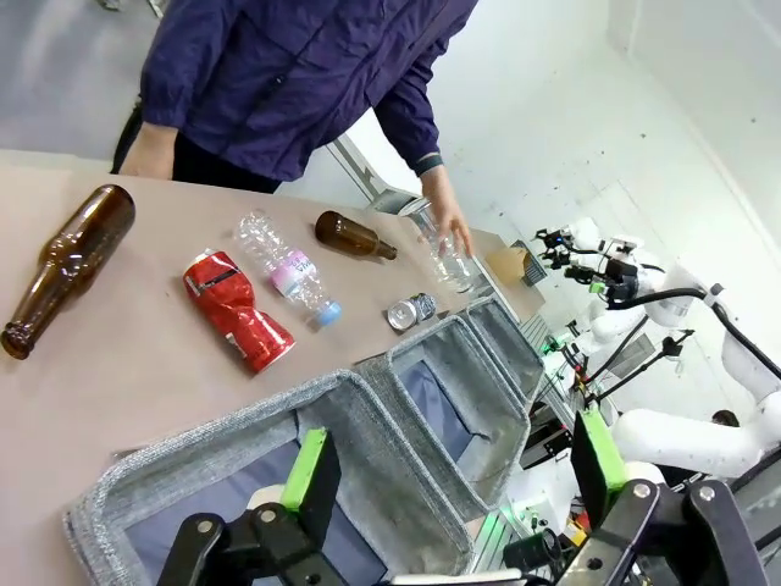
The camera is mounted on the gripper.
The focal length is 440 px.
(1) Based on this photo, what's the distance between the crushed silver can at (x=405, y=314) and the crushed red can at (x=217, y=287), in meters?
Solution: 0.381 m
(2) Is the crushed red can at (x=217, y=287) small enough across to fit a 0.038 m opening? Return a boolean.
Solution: False
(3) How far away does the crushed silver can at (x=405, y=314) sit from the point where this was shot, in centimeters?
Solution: 73.2 cm
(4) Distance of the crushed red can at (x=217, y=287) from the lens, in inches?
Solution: 15.8 in
